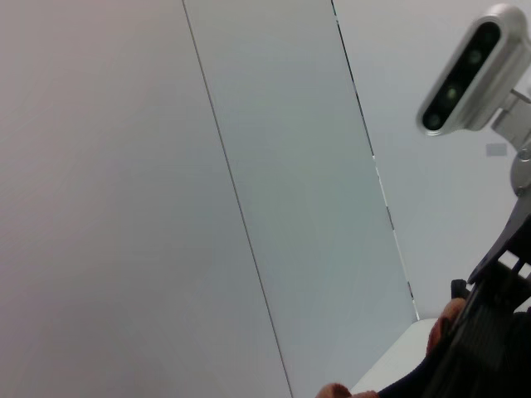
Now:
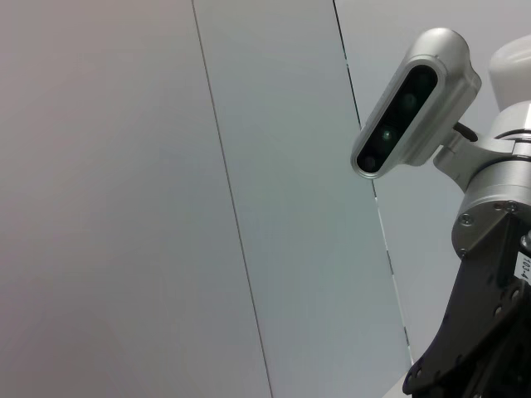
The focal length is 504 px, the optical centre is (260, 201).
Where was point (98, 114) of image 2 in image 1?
[86, 90]
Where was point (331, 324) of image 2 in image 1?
[335, 282]
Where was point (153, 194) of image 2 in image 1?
[148, 167]
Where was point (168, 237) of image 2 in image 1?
[167, 209]
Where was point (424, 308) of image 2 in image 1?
[426, 261]
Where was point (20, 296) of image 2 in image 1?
[26, 276]
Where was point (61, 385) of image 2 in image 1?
[75, 359]
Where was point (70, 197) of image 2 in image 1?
[67, 176]
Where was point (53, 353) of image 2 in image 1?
[64, 329]
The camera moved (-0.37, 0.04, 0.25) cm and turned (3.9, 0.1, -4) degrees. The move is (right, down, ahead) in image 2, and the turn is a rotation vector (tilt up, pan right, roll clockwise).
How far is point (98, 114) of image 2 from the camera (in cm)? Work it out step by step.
Same point in image 1: (86, 90)
Lens distortion: small
With the camera's turn undone = (86, 90) rotated by (-3.9, -0.1, 4) degrees = (94, 114)
Parallax in x = 94 - 98 = -4 px, too small to triangulate
Estimated depth ≈ 48.0 cm
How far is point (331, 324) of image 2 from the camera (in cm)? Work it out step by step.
Same point in image 1: (335, 282)
Lens distortion: small
With the camera's turn undone = (335, 282) rotated by (-3.9, -0.1, 4) degrees = (328, 323)
Parallax in x = 328 - 331 = -3 px, too small to triangulate
Estimated depth ≈ 74.5 cm
